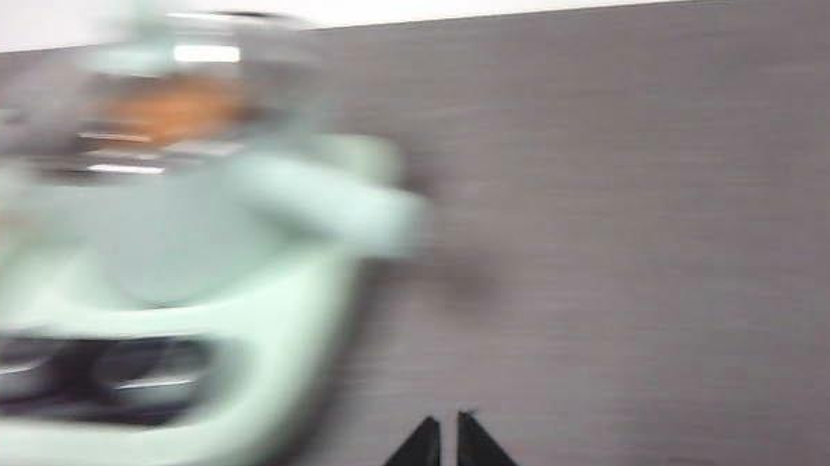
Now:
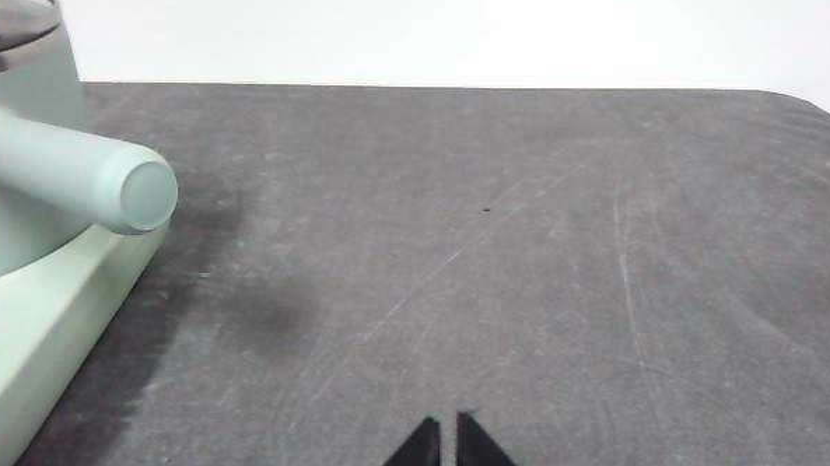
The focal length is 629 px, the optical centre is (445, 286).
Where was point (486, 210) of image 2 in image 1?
[680, 165]
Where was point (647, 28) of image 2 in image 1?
out of view
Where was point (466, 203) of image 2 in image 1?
[659, 157]
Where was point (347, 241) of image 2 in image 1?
[542, 205]
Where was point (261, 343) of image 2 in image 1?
[474, 313]
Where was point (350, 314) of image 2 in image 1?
[549, 285]
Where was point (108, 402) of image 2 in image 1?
[363, 363]
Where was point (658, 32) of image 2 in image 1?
out of view
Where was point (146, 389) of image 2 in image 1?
[389, 353]
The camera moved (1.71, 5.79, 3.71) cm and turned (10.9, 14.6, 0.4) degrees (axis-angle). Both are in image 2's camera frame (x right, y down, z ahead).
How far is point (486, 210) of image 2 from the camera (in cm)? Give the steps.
In image 1: (680, 165)
Lens distortion: small
Without the rotation = (680, 165) rotated by (-10.9, -14.6, -0.4) degrees = (507, 289)
Shift in y = 289 - 210 = 79 px
Pixels from centre = 289 - 286 = 3 px
Depth = (focal length * move down - pixels from centre * move ahead) / shift = (629 * 5.79 - 3 * 3.71) / 79 = (3641.91 - 11.13) / 79 = 3630.78 / 79 = 46.0 cm
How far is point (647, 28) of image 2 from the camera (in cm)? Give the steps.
In image 1: out of view, so can't triangulate
Estimated depth: about 66.7 cm
